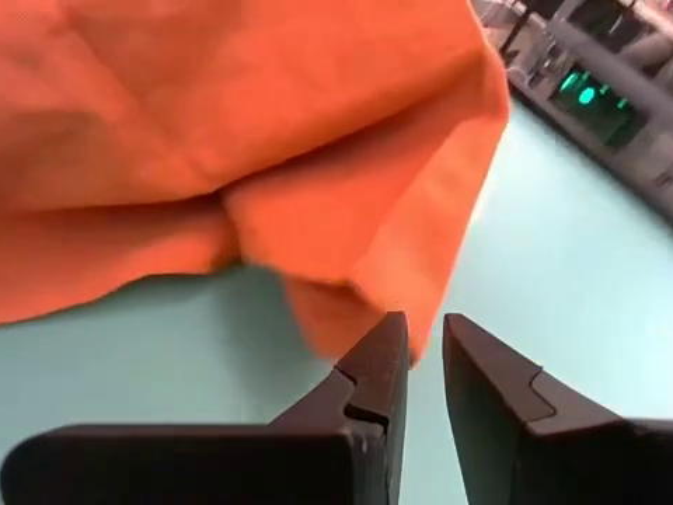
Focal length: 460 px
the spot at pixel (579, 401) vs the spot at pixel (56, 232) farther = spot at pixel (56, 232)
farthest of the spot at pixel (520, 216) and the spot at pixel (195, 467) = spot at pixel (520, 216)
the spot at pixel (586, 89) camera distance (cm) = 231
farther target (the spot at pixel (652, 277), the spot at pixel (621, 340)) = spot at pixel (652, 277)
